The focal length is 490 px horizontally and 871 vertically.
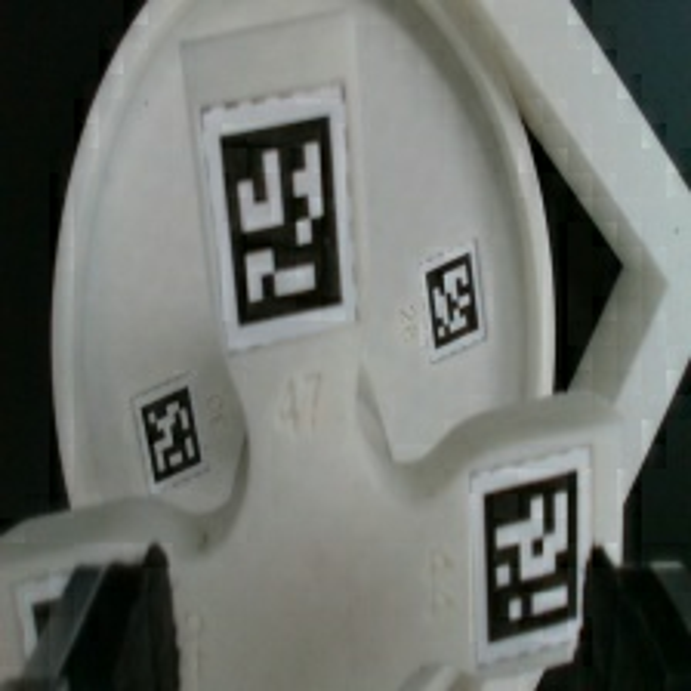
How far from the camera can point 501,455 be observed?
0.336ft

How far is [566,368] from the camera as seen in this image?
225 millimetres

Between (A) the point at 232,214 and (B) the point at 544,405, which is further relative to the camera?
(B) the point at 544,405

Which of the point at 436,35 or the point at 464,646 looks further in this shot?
the point at 436,35

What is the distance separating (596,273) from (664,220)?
33 mm

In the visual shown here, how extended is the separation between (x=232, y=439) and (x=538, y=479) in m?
0.145

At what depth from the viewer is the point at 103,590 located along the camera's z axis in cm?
7.2

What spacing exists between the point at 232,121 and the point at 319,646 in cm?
6.3

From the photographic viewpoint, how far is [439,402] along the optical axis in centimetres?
22.1

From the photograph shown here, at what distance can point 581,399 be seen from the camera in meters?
0.110

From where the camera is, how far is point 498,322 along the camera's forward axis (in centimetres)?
21.9

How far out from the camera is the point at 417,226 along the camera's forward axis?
211 mm

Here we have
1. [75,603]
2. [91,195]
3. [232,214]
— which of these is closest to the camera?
[75,603]

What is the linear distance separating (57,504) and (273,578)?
15.9 cm

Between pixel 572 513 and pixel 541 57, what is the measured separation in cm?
11.2

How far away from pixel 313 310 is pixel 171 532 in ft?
0.130

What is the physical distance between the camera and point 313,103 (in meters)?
0.089

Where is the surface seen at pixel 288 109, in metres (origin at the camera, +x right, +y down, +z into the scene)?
(-0.011, -0.024, 0.089)

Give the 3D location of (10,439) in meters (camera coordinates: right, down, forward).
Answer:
(-0.145, 0.024, 0.208)

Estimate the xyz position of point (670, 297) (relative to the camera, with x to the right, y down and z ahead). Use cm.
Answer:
(12.8, -1.0, 19.5)

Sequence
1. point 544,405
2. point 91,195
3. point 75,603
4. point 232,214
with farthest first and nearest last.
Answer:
point 91,195 > point 544,405 > point 232,214 > point 75,603

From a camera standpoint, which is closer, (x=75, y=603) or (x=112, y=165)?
(x=75, y=603)

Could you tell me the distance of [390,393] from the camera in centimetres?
21.9
